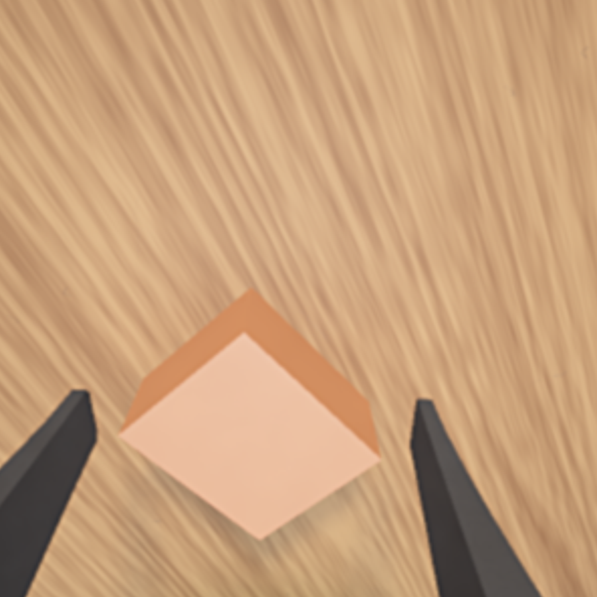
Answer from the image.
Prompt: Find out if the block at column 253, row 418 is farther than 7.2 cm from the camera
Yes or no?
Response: Yes.

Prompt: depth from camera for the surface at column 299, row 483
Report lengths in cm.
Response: Around 17.0 cm.

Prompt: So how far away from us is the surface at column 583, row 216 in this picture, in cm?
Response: Roughly 16.5 cm.

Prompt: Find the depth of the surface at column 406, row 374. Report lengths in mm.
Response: The camera is 189 mm from the surface at column 406, row 374.

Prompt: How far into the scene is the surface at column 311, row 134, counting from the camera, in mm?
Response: About 154 mm.

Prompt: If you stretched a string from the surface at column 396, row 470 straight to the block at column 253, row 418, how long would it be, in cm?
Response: It's about 7.9 cm.

